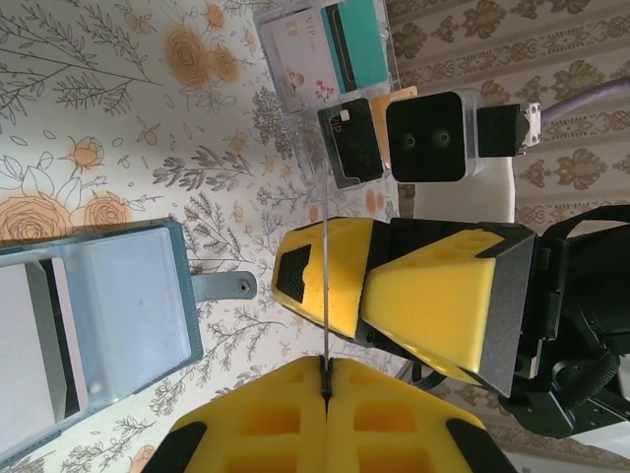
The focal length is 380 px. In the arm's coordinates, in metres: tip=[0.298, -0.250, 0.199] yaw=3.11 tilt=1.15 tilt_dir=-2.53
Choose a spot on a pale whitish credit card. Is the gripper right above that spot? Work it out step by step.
Pale whitish credit card: at (300, 54)
Spot straight below the gripper: (3, 337)
Gap right in the image ≈ 0.213 m
Gap up in the image ≈ 0.251 m
Image right, in the arm's axes = (cos(yaw), sin(yaw)) = (cos(3.11), sin(3.11)) = (-1.000, 0.032)
Image up, in the arm's axes = (-sin(yaw), cos(yaw)) = (-0.032, -1.000)
Move = gap right × image right + gap up × image up = 0.213 × (-1.000, 0.032) + 0.251 × (-0.032, -1.000) = (-0.221, -0.244) m
Goal = tip + move = (0.298, -0.250) + (-0.221, -0.244) = (0.077, -0.494) m
Length of the move = √((-0.221)² + (-0.244)²) = 0.329 m
Lined up (within 0.02 m)? 0.329 ≥ 0.02, so no
